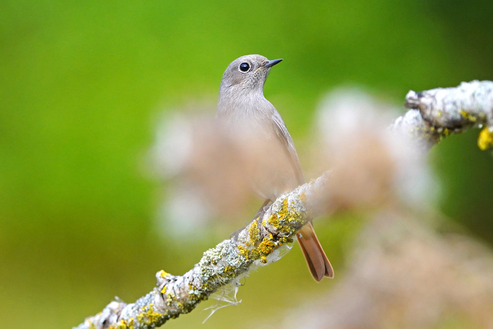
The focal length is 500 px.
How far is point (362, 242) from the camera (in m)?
0.160
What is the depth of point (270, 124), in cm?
30.1
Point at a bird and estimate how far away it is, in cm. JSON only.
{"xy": [269, 143], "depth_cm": 28.1}
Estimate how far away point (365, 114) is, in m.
0.152
